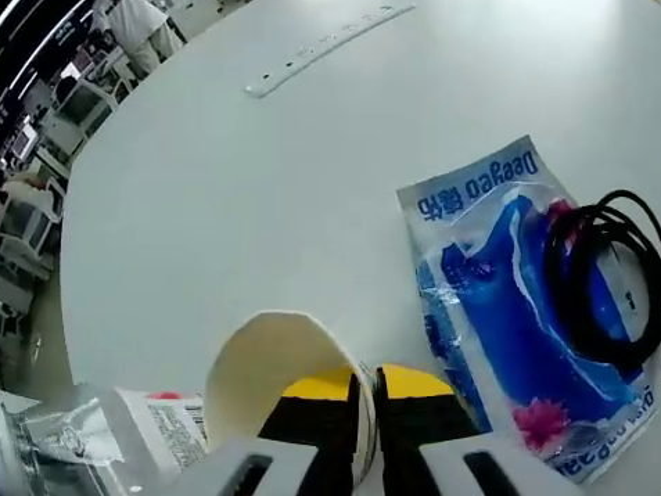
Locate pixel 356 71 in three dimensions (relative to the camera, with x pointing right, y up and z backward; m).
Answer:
(0.024, 0.193, -0.277)

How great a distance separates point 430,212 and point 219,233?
0.560 ft

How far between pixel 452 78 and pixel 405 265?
0.199 m

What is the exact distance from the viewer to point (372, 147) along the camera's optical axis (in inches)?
8.79

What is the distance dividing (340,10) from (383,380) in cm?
53.8

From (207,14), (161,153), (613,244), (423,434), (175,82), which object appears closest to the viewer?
(423,434)

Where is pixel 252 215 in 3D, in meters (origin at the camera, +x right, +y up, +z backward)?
(-0.064, 0.026, -0.233)

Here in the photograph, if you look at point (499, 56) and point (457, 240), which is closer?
point (457, 240)

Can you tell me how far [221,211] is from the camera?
9.80 inches

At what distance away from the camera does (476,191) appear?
0.528 feet

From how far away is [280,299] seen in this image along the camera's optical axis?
7.68 inches

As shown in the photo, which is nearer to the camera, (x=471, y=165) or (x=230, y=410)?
(x=230, y=410)

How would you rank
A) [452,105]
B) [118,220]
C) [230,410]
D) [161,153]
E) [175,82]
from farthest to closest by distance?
[175,82]
[161,153]
[118,220]
[452,105]
[230,410]

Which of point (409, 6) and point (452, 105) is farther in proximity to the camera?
point (409, 6)

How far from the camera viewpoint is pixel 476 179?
0.158 meters

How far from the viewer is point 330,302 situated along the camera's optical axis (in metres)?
0.183

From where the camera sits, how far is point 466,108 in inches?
8.35

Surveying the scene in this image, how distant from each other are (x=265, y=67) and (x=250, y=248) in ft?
0.930

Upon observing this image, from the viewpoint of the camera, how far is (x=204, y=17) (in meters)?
2.015

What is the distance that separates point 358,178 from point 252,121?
0.158 meters

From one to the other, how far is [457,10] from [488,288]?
0.423 metres

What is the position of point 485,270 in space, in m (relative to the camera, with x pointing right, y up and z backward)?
(0.076, -0.012, -0.129)

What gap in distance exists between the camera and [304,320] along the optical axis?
0.331ft
